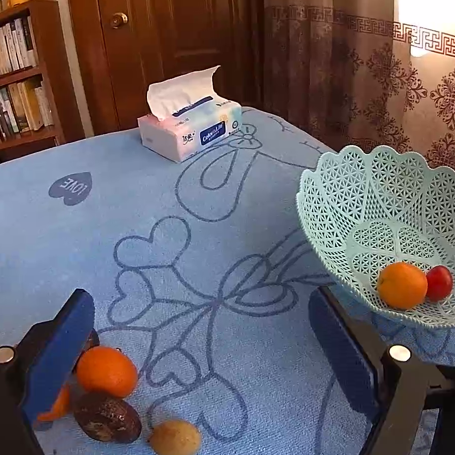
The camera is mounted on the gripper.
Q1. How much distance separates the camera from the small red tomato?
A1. 0.182 metres

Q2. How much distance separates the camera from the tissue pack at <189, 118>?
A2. 0.396 metres

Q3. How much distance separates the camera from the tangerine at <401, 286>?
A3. 0.183 metres

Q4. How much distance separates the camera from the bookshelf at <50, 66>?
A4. 0.977 metres

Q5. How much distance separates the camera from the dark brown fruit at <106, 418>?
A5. 0.132 metres

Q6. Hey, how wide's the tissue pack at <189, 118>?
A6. 0.129 metres

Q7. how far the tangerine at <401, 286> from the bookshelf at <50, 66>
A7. 1.226 metres

